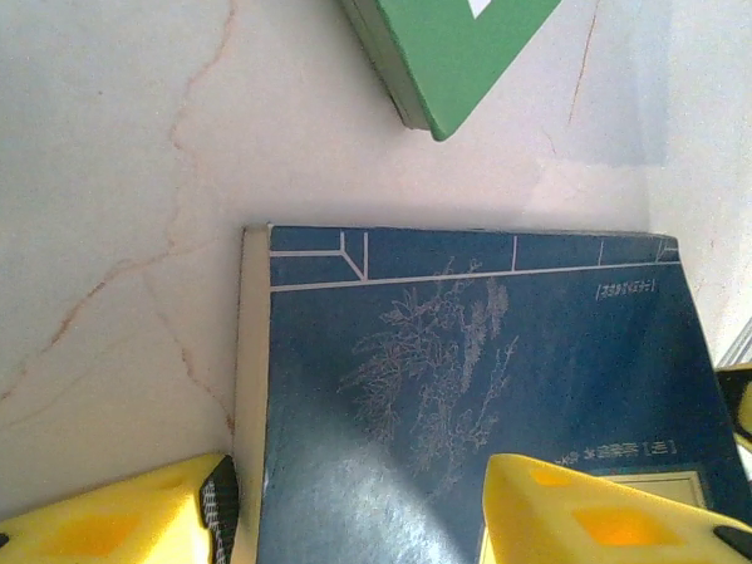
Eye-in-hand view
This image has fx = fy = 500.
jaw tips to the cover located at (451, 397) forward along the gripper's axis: 2.7 centimeters.
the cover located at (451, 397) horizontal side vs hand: Right.
